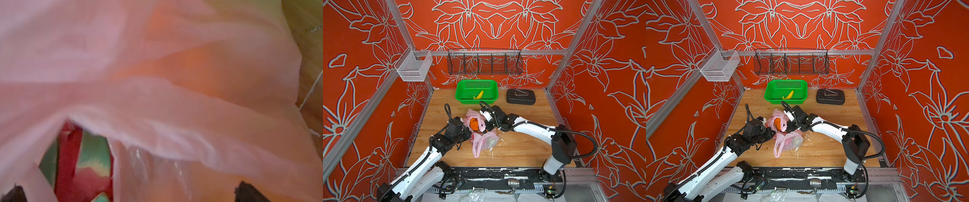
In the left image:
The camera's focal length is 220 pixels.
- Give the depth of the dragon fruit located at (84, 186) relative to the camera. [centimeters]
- 15.2 centimetres.
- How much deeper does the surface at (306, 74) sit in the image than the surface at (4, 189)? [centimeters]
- 6.2 centimetres.
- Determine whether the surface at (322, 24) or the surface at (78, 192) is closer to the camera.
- The surface at (78, 192).
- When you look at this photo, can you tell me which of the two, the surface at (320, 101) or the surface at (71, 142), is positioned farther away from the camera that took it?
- The surface at (320, 101).
